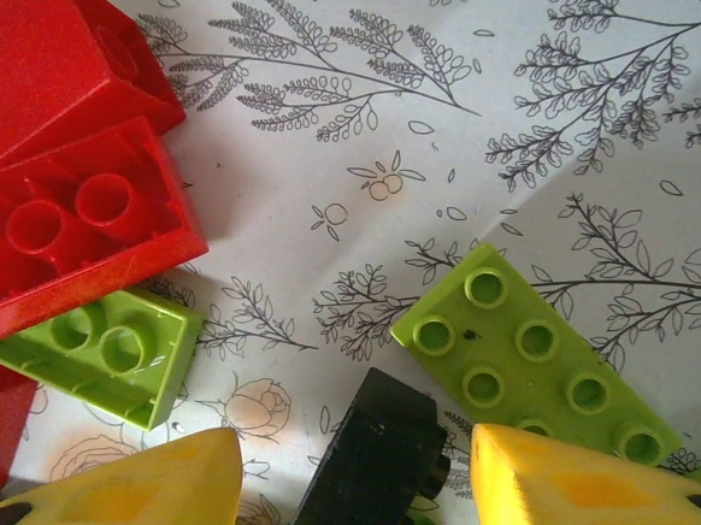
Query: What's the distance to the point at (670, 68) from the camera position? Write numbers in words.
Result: Eleven centimetres.
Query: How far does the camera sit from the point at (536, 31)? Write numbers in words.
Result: Eleven centimetres.
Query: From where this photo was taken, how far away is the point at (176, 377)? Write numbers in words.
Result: Twelve centimetres.
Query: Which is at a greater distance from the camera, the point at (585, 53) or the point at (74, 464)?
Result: The point at (74, 464).
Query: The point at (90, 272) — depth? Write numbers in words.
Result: Ten centimetres.
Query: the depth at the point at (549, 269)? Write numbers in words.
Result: Twelve centimetres.
